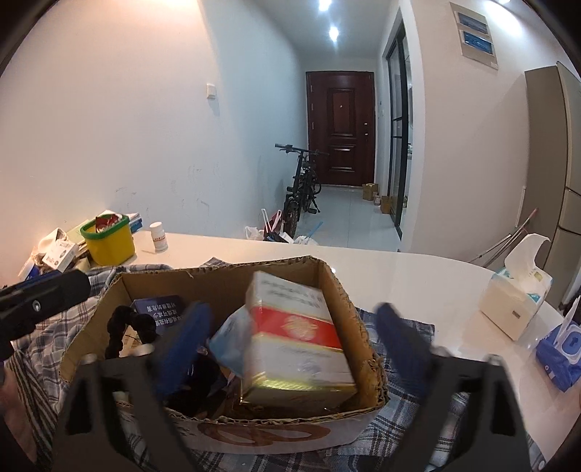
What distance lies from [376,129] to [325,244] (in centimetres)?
261.5

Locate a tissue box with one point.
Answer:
[519, 294]

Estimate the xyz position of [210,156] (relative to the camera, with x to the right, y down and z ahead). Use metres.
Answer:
(-0.462, -0.506, 1.187)

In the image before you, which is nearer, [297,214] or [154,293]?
[154,293]

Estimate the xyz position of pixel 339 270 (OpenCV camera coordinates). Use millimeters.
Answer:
(81, 45, 353)

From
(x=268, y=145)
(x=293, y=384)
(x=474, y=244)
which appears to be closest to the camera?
(x=293, y=384)

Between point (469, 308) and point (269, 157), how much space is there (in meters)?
2.11

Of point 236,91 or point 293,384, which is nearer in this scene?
point 293,384

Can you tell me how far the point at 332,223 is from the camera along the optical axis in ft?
8.06

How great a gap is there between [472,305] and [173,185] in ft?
3.74

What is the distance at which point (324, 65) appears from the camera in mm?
2962

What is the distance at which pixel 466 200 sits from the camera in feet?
3.66

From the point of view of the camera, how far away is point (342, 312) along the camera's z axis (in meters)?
0.14

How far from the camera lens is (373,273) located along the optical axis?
34.0 centimetres

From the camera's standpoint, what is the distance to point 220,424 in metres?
0.07

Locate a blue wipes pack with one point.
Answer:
(561, 349)

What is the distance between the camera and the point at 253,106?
5.209 ft

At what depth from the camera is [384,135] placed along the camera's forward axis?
2.79 m

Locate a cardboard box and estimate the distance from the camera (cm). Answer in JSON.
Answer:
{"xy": [338, 287], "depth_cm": 15.6}

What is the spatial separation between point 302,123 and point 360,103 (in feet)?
3.62
